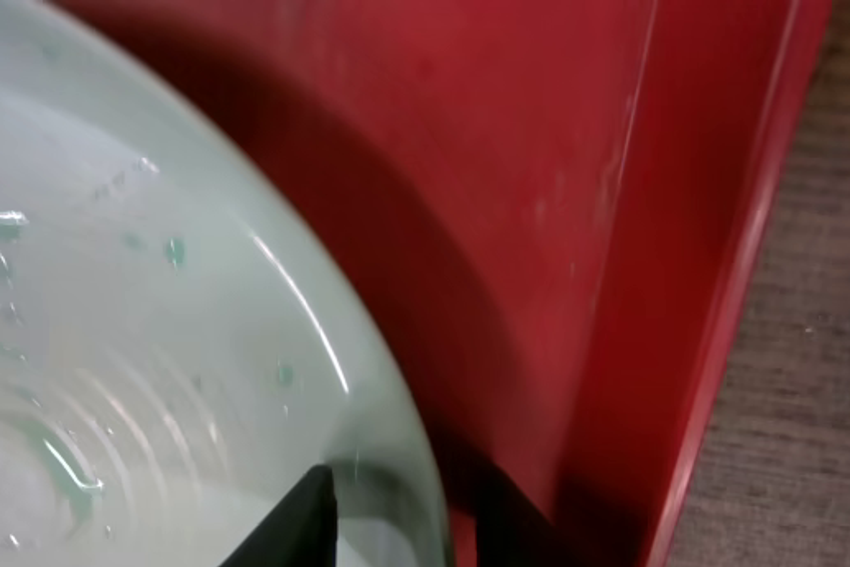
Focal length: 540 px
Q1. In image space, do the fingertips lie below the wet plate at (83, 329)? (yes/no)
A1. Yes

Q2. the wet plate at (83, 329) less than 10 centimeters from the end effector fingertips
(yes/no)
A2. Yes

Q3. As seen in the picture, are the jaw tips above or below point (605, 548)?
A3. Above

